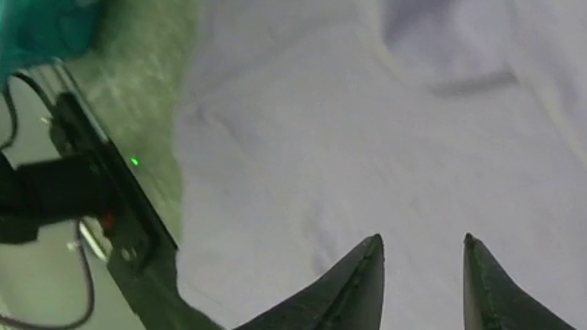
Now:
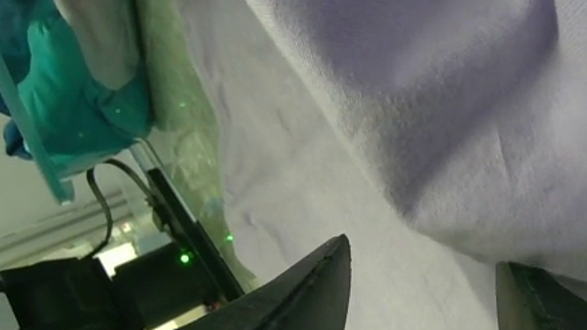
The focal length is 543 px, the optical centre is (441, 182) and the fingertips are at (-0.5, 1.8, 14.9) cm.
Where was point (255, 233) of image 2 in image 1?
[202, 126]
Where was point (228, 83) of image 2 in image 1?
[224, 7]
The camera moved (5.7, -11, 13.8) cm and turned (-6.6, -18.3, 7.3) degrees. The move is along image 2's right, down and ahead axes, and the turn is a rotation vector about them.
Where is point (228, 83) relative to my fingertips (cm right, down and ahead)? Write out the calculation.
Same point in image 1: (224, 7)
Lens distortion: small
With the camera's turn undone = (224, 7) rotated by (6.6, 18.3, -7.3) degrees = (380, -31)
Shift in x = 380 - 228 = 152 px
Pixels from centre = 380 - 441 = -61 px
Depth = (focal length · move right - pixels from centre · move ahead) / shift = (543 · 5.7 - (-61) · 13.8) / 152 = (3095.1 - (-841.8)) / 152 = 3936.9 / 152 = 25.9 cm
Right of the camera = (x - centre x) · depth / focal length = (228 - 441) · 25.9 / 543 = -10.2 cm
Down from the camera = (y - centre y) · depth / focal length = (83 - 182) · 25.9 / 543 = -4.7 cm
Offset = (right, down, depth) - fingertips = (-10.2, -4.7, 25.9) - (-0.5, 1.8, 14.9) = (-9.7, -6.5, 11.0) cm
Would closing now pinch that exact spot? no
